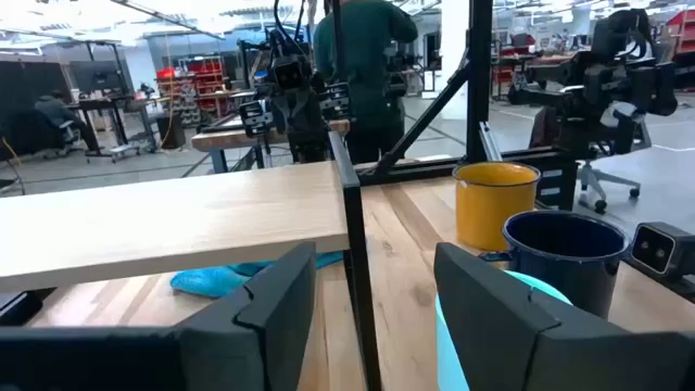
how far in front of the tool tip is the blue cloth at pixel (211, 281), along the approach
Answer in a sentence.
Depth-wise, along the approach, the blue cloth at pixel (211, 281) lies in front of the fingers by 28.4 cm.
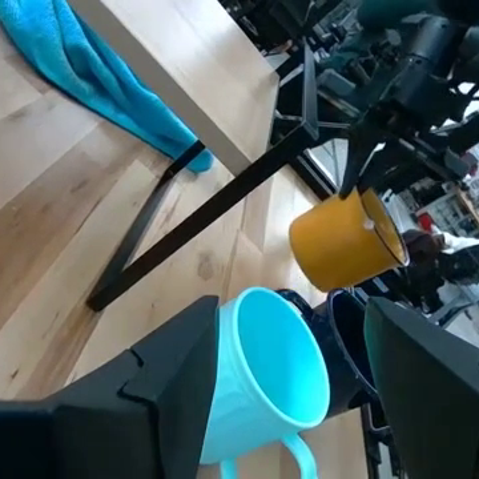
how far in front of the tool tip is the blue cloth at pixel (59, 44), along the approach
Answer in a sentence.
Depth-wise, along the approach, the blue cloth at pixel (59, 44) lies in front of the fingers by 32.8 cm.
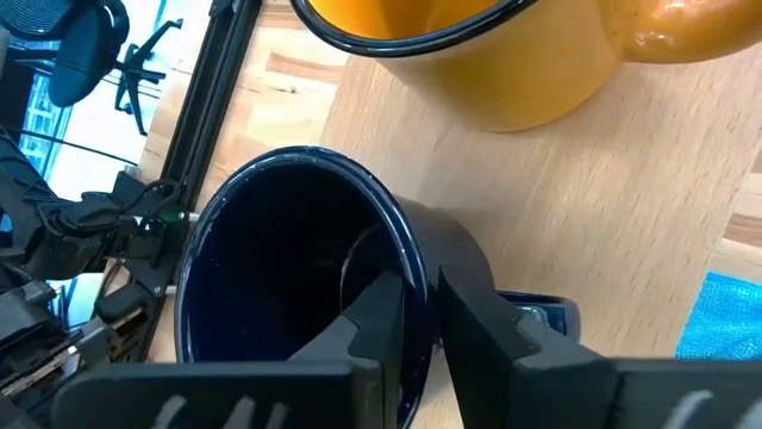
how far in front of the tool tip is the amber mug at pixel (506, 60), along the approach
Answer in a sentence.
Depth-wise, along the approach, the amber mug at pixel (506, 60) lies in front of the fingers by 2.2 cm.
